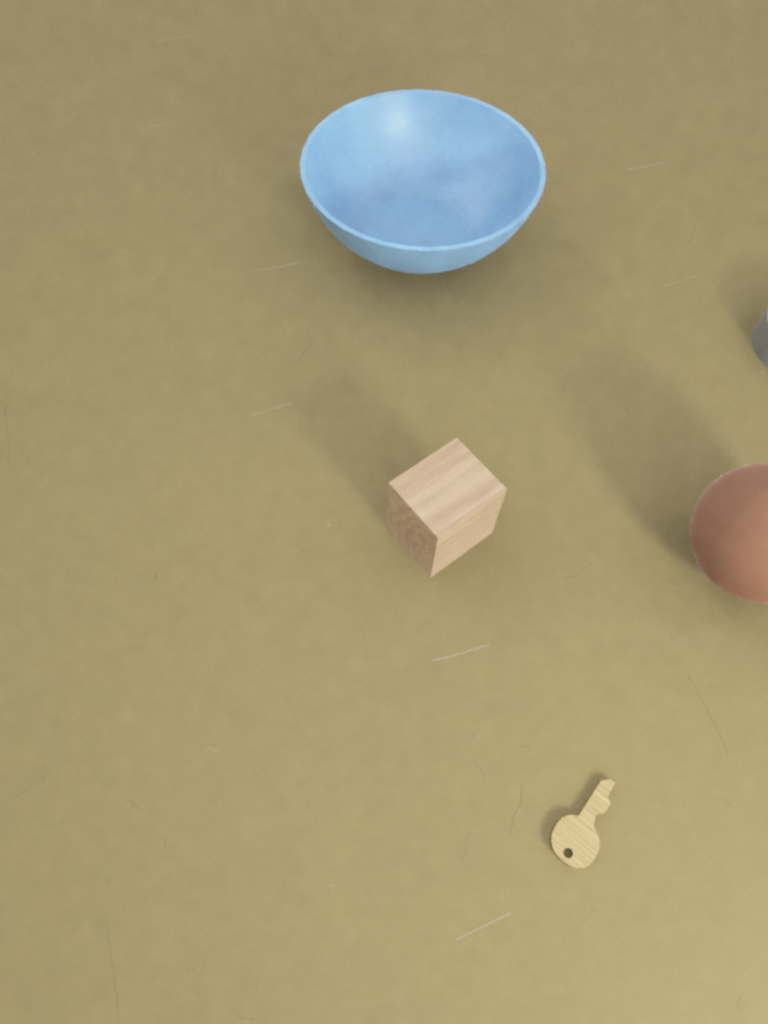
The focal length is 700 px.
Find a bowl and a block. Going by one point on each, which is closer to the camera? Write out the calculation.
Bowl: at (422, 178), depth ≈ 48.4 cm
Block: at (443, 506), depth ≈ 32.1 cm
Comparison: 32.1 < 48.4
Closer to the camera: block
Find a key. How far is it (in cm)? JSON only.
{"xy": [581, 829], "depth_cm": 29.8}
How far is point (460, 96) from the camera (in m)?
0.458
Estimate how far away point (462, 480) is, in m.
0.328
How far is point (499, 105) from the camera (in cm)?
53.7
